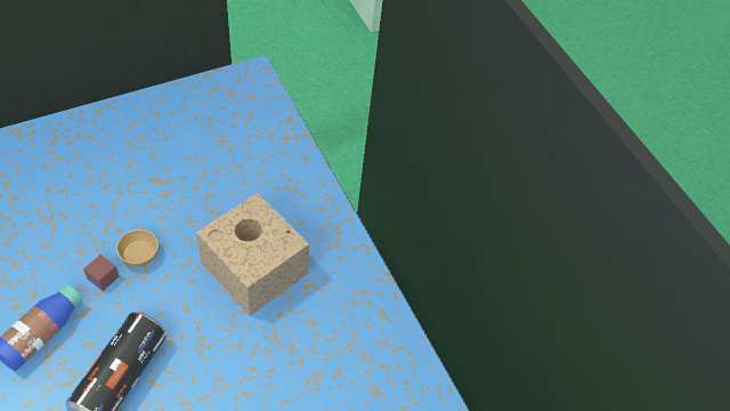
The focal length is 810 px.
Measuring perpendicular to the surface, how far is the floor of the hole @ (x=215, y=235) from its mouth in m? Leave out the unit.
0.004

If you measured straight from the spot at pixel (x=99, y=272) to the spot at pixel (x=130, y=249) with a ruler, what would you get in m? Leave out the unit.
0.061

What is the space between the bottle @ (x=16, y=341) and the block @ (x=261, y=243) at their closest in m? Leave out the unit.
0.154

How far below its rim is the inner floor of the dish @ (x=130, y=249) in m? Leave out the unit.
0.016

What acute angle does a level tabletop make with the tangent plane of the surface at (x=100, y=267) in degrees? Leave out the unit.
1

